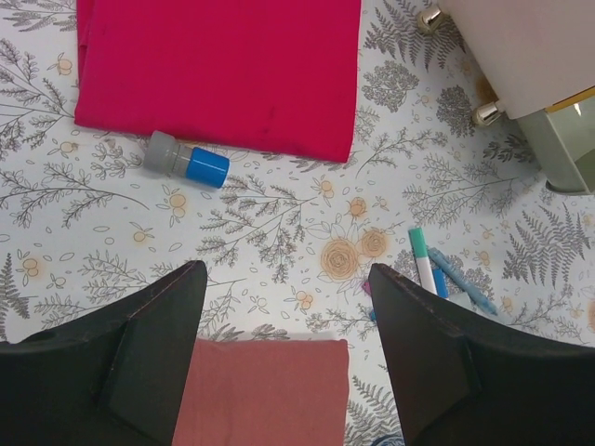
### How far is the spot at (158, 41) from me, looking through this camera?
0.302 m.

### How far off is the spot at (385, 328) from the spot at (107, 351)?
0.090 m.

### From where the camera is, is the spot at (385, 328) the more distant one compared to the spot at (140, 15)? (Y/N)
N.

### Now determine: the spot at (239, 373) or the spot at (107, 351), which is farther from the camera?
The spot at (239, 373).

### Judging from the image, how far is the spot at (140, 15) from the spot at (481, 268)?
0.415 m.

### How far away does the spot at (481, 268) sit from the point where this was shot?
0.401 m.

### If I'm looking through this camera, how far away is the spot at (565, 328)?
0.431 m.

